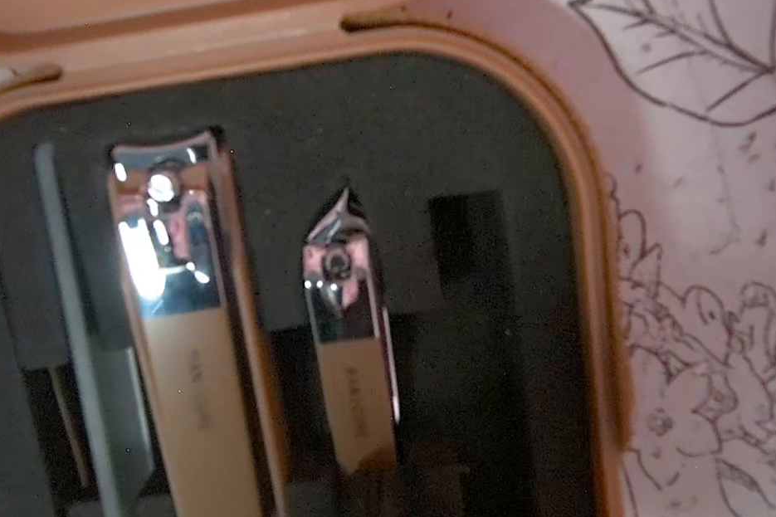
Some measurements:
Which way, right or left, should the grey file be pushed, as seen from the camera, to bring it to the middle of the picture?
right

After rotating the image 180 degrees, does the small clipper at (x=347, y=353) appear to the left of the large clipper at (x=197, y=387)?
yes

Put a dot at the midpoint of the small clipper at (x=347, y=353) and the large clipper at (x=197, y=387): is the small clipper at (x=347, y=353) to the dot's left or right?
right

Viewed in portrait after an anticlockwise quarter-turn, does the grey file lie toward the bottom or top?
bottom

